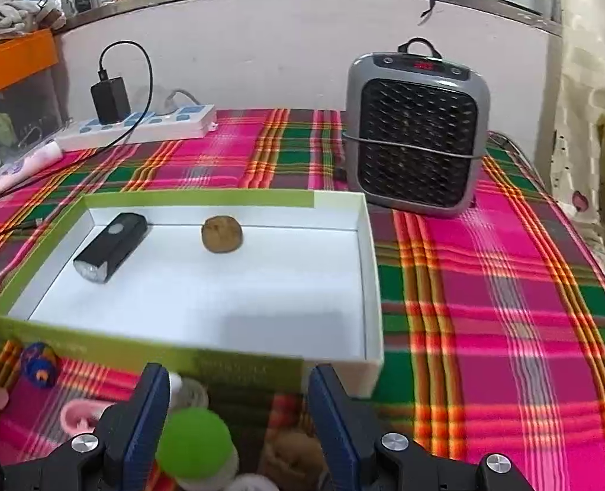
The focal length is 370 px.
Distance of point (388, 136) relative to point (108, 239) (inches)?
around 9.0 inches
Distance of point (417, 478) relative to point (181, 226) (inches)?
around 10.5 inches
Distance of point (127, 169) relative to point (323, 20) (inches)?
around 14.9 inches
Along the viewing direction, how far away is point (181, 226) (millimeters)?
around 290 millimeters
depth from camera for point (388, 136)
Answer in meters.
around 0.272 meters
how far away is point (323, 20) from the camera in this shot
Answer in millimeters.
around 498 millimeters
